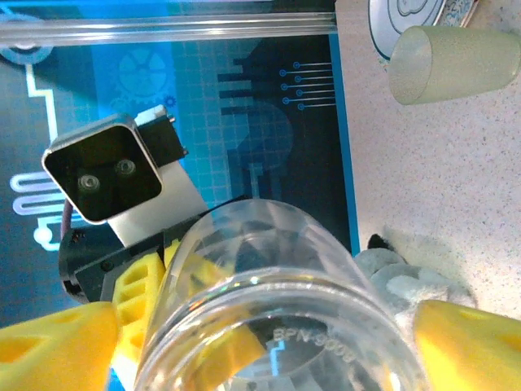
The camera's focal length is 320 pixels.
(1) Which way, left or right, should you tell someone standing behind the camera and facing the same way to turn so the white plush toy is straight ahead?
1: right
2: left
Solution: 1
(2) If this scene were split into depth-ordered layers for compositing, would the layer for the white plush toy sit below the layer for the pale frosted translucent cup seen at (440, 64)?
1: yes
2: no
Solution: 1
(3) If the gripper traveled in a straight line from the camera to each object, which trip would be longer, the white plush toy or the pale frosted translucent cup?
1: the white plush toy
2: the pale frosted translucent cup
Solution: 1
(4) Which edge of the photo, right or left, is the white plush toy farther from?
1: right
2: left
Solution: 2
